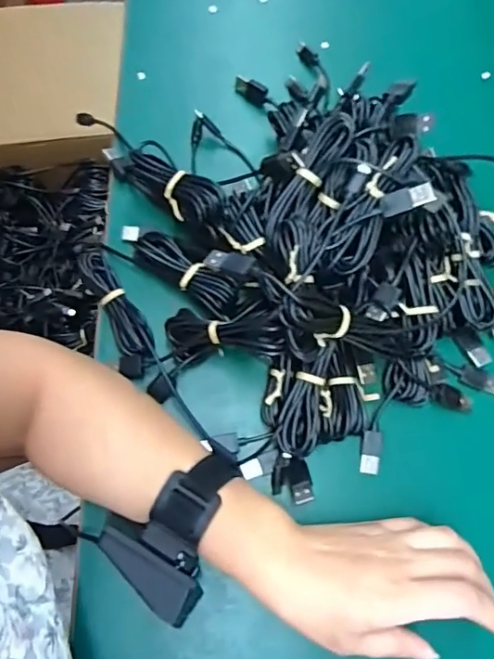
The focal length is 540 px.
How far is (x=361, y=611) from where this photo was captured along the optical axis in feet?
0.96

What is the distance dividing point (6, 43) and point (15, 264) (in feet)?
0.98

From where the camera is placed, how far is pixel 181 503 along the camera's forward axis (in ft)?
1.02

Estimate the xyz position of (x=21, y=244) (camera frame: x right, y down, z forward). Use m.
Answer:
(-0.312, -0.117, 0.732)

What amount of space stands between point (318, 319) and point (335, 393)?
8.4cm

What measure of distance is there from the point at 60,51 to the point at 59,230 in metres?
0.23

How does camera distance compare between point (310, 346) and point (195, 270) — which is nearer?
point (310, 346)

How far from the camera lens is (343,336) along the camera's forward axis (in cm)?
33.2

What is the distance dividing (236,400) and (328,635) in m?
0.16

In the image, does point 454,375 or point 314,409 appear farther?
point 454,375

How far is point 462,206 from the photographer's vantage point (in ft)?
1.25

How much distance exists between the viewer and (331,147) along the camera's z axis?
344 millimetres

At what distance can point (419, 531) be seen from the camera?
0.33 m

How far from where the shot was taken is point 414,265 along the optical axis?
0.39m

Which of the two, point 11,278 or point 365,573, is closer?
point 365,573

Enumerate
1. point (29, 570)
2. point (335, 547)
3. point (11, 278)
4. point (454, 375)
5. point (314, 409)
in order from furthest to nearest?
point (11, 278) → point (454, 375) → point (314, 409) → point (335, 547) → point (29, 570)

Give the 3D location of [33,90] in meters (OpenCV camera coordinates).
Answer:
(-0.288, -0.321, 0.721)

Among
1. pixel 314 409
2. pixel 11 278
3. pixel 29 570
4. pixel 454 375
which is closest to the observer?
pixel 29 570

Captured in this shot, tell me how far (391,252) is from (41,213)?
57.1 cm

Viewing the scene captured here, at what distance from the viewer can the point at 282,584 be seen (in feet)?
0.99

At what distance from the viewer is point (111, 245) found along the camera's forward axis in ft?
1.38

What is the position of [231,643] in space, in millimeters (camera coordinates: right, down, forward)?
(-10, 208, 348)

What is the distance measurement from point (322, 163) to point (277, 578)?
0.826ft
